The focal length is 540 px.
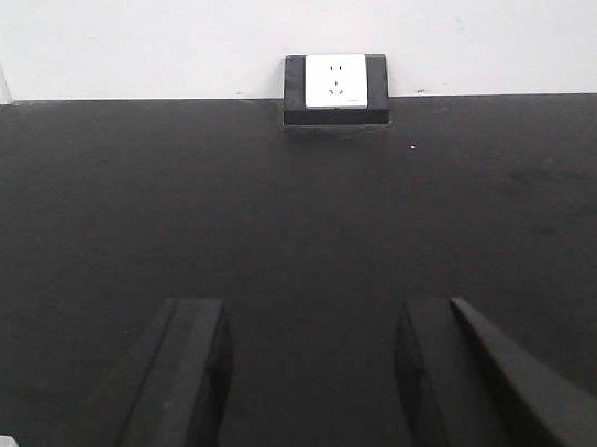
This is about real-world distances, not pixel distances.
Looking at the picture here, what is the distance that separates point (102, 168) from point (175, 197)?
0.394ft

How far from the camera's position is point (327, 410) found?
0.402 meters

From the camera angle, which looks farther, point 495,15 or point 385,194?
point 495,15

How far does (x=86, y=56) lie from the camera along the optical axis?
0.793 metres

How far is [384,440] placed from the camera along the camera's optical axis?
0.381 metres

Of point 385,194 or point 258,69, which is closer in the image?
point 385,194

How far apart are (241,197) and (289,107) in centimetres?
18.9

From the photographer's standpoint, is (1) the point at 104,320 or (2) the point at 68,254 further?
(2) the point at 68,254

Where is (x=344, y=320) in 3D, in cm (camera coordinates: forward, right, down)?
(46.8, 4.0, 8.2)

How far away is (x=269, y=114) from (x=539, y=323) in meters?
0.472

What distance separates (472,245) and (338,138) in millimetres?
254

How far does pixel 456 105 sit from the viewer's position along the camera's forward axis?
784 mm

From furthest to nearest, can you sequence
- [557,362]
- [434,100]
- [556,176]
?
1. [434,100]
2. [556,176]
3. [557,362]

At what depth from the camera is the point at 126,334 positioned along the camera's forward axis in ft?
1.525

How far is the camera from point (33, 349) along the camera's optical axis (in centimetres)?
45.7

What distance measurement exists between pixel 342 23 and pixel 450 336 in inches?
28.26

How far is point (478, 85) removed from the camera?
803 mm

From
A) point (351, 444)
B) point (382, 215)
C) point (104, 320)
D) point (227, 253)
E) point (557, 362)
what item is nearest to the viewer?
point (351, 444)

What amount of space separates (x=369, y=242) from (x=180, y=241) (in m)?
0.193

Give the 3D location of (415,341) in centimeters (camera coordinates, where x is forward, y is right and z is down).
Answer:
(10.1, 2.1, 2.2)

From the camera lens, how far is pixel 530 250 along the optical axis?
529 mm

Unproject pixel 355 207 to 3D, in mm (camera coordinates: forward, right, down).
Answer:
(597, 63, -18)

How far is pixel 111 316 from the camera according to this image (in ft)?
1.580
